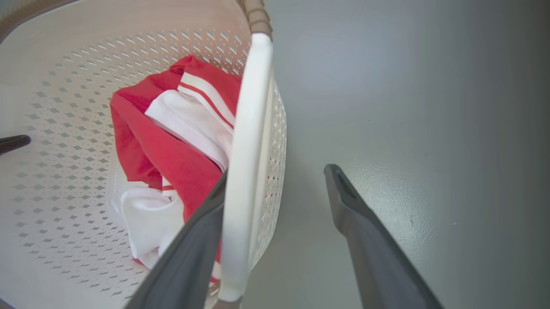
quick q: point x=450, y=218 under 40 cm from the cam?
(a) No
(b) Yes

(b)

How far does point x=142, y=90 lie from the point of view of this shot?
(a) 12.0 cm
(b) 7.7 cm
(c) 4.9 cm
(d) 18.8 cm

(d)

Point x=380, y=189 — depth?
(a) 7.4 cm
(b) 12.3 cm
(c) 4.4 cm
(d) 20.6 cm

(d)

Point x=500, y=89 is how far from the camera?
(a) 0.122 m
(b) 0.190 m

(b)

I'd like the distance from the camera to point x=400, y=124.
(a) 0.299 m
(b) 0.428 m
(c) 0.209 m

(c)

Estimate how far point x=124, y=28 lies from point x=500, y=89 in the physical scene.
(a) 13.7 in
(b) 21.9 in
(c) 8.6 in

(a)

